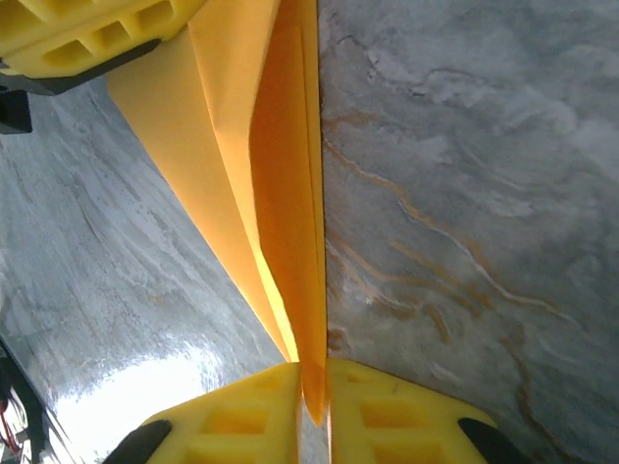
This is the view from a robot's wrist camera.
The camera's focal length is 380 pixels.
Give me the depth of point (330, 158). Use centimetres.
8.7 centimetres
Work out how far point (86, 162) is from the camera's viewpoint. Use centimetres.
17.2 centimetres
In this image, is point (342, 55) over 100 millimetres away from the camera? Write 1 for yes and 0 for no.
0
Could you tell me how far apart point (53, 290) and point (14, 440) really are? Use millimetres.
218 millimetres
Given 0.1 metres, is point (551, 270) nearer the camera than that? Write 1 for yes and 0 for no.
1
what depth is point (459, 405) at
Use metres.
0.068 metres
